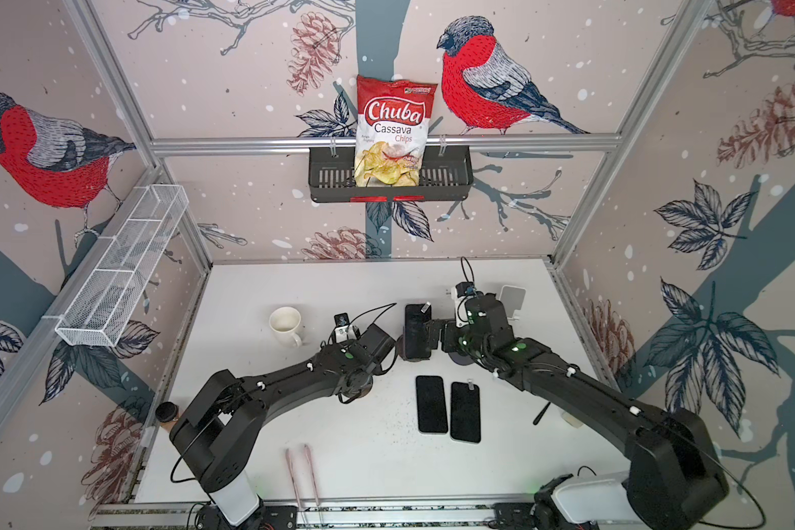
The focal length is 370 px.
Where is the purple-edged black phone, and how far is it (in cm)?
(414, 312), 94.4 cm
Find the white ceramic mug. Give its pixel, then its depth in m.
(284, 321), 1.004 m
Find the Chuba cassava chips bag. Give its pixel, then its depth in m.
(390, 150), 0.875 m
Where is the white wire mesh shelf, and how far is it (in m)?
(150, 213), 0.916 m
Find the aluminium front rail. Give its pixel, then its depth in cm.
(110, 526), 76.2 cm
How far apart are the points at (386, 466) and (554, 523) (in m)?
0.34
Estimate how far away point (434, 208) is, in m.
1.14
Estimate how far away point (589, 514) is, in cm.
58.1
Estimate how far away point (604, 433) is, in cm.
49.1
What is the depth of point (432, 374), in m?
0.96
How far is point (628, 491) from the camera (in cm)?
46.3
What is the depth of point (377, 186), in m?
0.89
